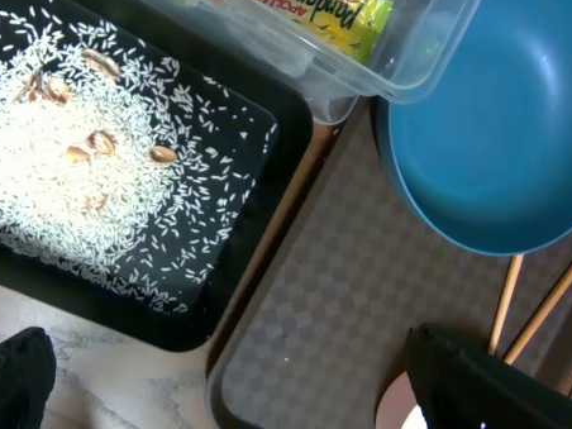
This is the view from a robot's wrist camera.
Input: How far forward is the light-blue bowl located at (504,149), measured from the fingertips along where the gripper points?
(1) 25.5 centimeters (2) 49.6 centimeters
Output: 1
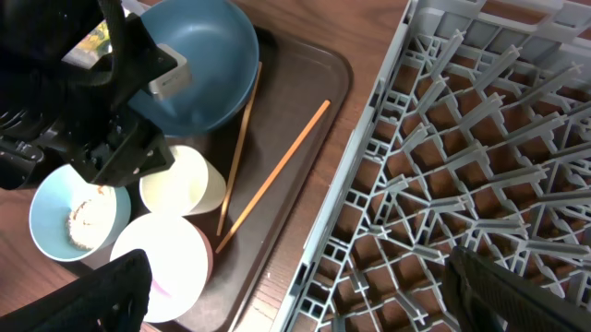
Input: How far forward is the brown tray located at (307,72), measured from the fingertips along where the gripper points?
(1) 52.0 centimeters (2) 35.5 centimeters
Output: 2
